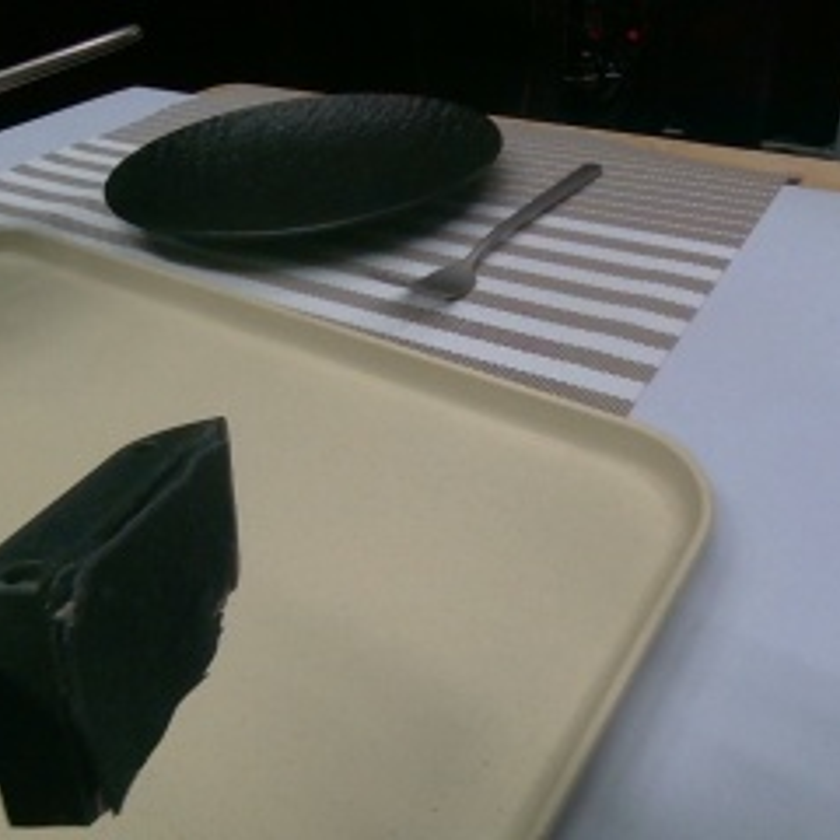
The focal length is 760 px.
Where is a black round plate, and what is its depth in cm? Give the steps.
Location: (313, 166)
Opposite edges: (106, 198), (499, 133)
Apparent size = √((499 − 106)² + (198 − 133)²) = 398 px
Physical size ≈ 20.4 cm
Distance = focal length × physical size / apparent size = 760 × 20.4 / 398 = 39.0 cm
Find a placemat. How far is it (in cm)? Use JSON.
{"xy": [568, 323], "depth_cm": 29.8}
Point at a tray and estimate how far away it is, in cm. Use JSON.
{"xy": [477, 519], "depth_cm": 21.5}
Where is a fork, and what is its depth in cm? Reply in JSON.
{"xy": [449, 281], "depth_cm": 32.7}
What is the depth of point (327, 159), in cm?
43.6
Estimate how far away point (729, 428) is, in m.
0.243
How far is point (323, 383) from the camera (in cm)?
27.1
